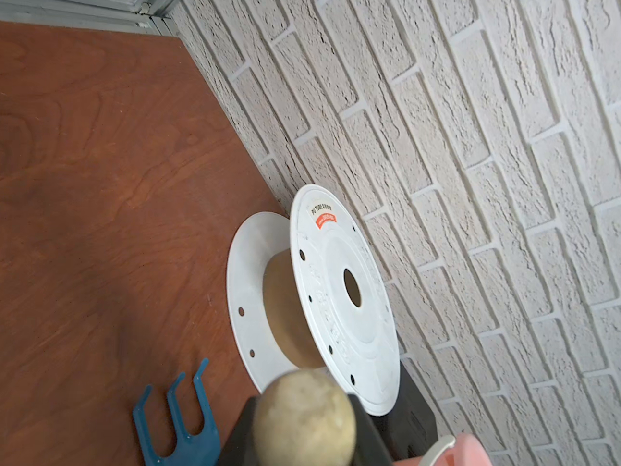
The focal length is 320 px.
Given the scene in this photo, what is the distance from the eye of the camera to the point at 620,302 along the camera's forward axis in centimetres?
54.9

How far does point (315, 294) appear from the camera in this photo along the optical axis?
0.361 m

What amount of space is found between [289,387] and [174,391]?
0.827 ft

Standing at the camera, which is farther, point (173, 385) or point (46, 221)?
point (173, 385)

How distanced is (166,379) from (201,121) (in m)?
0.323

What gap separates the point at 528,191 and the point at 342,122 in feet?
1.012

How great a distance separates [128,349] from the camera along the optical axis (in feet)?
0.878

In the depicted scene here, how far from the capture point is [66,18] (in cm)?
34.9

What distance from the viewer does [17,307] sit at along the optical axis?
0.215 meters

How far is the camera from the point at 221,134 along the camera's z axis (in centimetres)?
48.9

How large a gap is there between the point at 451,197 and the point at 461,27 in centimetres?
23.2

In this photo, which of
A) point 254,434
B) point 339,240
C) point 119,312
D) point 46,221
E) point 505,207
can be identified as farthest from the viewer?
point 505,207

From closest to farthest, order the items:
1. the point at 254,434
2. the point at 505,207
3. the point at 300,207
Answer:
the point at 254,434, the point at 300,207, the point at 505,207

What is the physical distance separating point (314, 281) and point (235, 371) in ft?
0.407

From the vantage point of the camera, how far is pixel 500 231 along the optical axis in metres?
0.544

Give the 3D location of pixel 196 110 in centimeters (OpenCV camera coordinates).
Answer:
(-16.5, -16.5, 45.7)

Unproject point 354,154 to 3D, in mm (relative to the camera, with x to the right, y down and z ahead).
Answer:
(74, -123, 543)

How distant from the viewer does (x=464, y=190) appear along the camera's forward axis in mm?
529

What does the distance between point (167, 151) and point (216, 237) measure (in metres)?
0.112

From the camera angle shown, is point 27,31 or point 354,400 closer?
point 354,400

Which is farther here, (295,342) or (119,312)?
(295,342)

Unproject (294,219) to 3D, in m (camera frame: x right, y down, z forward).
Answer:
(-0.019, -0.015, 0.376)

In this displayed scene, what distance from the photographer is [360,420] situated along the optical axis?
0.268 ft
